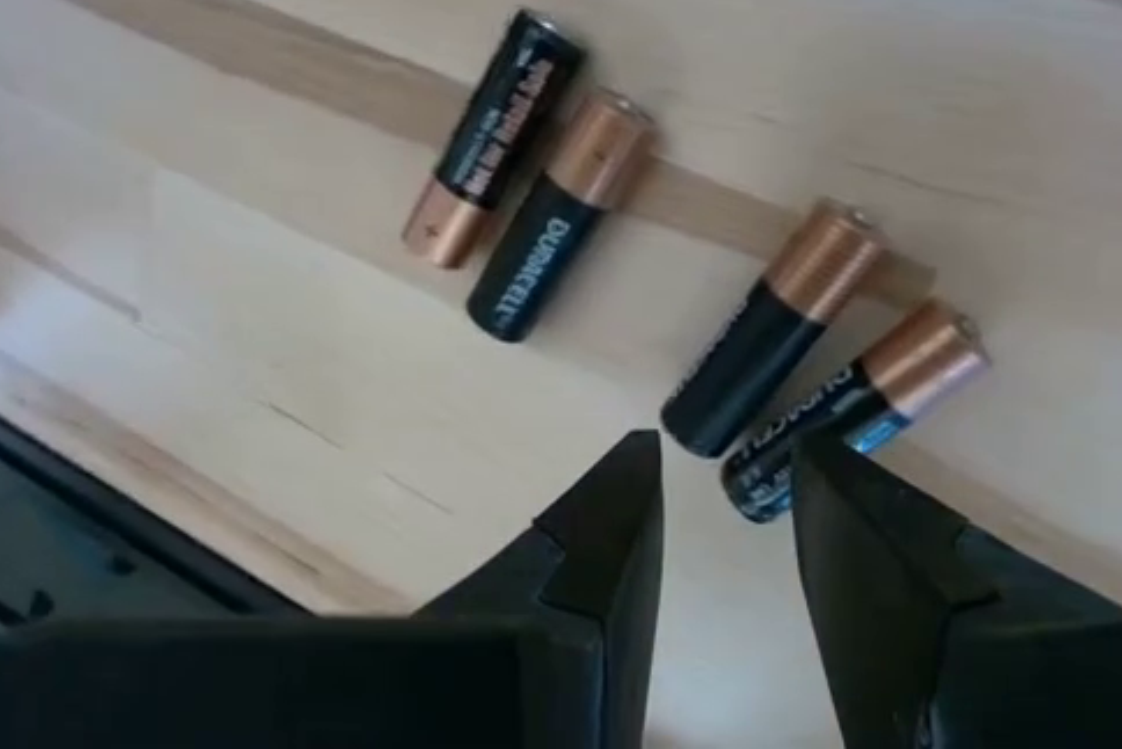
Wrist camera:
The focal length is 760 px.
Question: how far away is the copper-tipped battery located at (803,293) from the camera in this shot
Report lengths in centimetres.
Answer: 11.9

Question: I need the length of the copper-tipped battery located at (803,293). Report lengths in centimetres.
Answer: 4.8

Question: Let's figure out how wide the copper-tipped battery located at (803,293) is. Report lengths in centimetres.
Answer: 1.3

